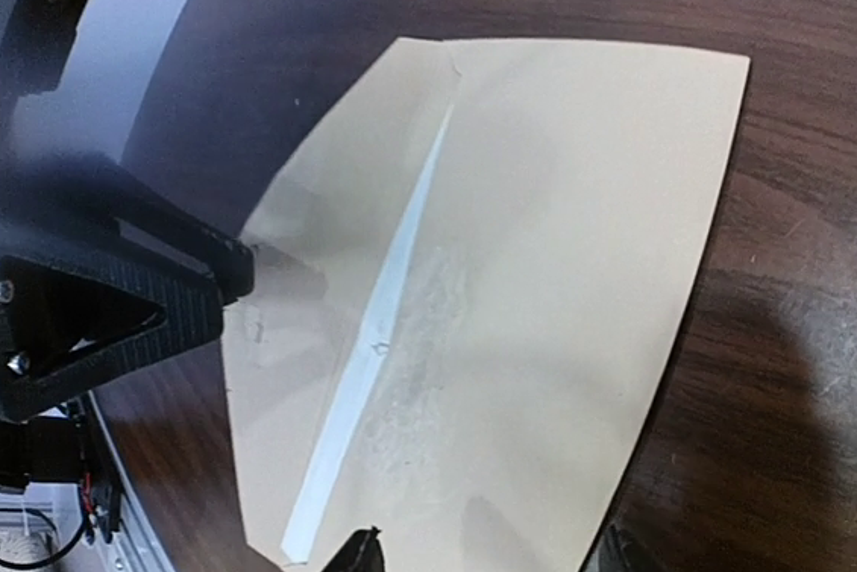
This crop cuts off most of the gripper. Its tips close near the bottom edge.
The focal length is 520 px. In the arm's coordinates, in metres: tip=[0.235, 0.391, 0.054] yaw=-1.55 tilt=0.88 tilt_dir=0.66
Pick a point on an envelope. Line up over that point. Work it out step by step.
Envelope: pixel (480, 240)
Spot straight below the gripper: (575, 524)
Gap right in the picture ≈ -0.025 m
Gap up in the picture ≈ 0.081 m
Picture right, in the arm's axes = (cos(yaw), sin(yaw)) = (cos(-1.55), sin(-1.55)) = (0.021, -1.000)
Picture up, in the arm's axes = (-sin(yaw), cos(yaw)) = (1.000, 0.021)
Move = gap right × picture right + gap up × picture up = -0.025 × (0.021, -1.000) + 0.081 × (1.000, 0.021) = (0.080, 0.027) m
Target = tip + move = (0.235, 0.391) + (0.080, 0.027) = (0.315, 0.418) m
Length of the move = √(0.080² + 0.027²) = 0.084 m
Lined up before the move (within 0.02 m)? 0.084 ≥ 0.02, so no
